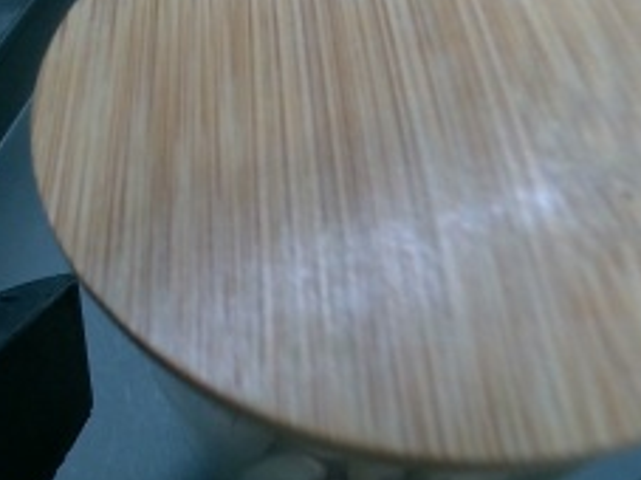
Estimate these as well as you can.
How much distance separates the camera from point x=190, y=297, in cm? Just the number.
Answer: 4.3
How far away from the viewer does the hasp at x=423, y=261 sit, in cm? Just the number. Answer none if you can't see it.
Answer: none
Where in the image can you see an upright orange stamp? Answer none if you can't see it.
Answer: none
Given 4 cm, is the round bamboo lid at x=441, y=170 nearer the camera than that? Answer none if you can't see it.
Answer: no
